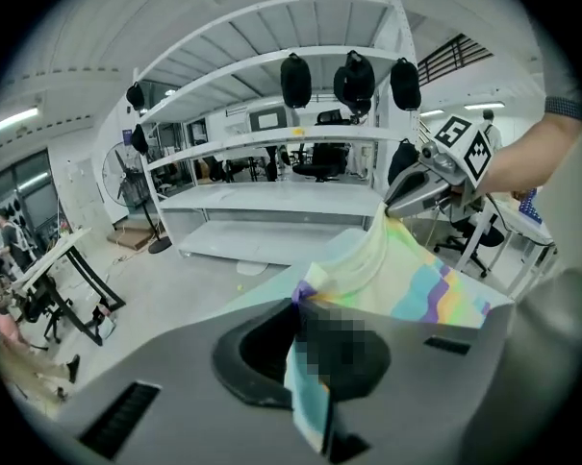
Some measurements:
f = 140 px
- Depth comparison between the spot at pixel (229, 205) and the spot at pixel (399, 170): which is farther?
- the spot at pixel (229, 205)
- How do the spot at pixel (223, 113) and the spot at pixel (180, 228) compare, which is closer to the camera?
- the spot at pixel (180, 228)
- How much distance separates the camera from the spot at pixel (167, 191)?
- approximately 3.5 m
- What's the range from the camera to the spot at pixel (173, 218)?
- approximately 1.9 m
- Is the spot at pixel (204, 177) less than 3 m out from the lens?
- nope
